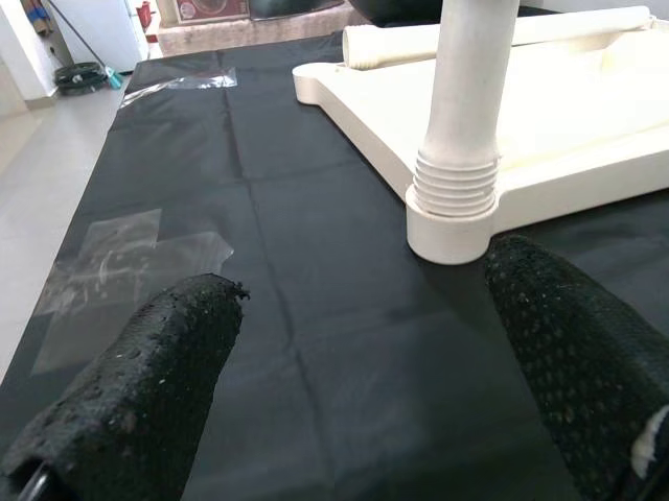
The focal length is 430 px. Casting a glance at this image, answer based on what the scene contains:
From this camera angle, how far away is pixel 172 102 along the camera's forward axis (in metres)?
0.562

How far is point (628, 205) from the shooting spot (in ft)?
0.962

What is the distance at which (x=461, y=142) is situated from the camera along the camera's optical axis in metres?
0.221

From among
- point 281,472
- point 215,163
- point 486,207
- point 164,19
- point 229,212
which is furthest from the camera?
point 164,19

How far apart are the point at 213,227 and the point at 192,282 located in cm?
24.5

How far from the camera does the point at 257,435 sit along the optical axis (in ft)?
0.609

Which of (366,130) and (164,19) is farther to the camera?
(164,19)

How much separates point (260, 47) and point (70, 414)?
85.3cm

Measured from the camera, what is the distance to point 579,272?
3.20 inches

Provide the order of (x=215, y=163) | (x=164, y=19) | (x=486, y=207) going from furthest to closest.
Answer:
(x=164, y=19) → (x=215, y=163) → (x=486, y=207)

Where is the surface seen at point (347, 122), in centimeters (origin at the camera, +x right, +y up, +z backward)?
(0.8, 12.6, -41.9)

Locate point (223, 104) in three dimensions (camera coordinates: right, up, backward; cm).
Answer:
(-14.9, 18.8, -54.3)

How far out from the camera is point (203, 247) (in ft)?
0.988

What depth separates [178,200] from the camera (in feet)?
1.176

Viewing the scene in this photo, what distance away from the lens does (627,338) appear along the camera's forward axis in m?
0.064

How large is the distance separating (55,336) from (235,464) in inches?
5.53

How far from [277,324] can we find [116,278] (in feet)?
0.398

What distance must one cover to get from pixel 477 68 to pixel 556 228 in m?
0.133

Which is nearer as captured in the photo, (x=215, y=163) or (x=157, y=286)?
(x=157, y=286)

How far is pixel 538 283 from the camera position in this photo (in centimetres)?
8.2

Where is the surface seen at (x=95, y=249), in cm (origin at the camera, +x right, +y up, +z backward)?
(-17.7, 0.1, -30.7)

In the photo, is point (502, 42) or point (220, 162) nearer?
point (502, 42)

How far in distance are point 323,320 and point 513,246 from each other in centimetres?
15.7
